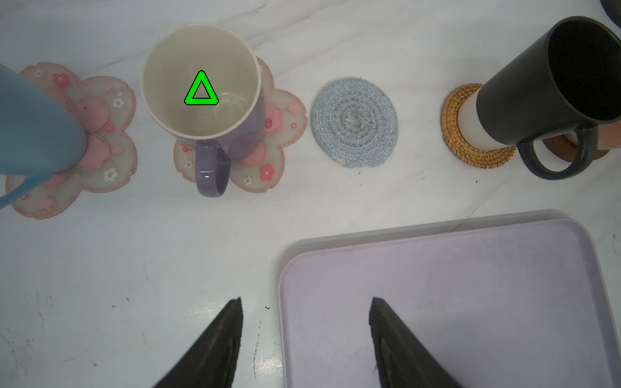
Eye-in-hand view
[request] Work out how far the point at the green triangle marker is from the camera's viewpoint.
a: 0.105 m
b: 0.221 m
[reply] b
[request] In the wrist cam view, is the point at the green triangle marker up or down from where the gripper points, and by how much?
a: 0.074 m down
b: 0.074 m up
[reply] b
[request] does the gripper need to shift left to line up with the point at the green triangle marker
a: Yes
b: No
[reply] a
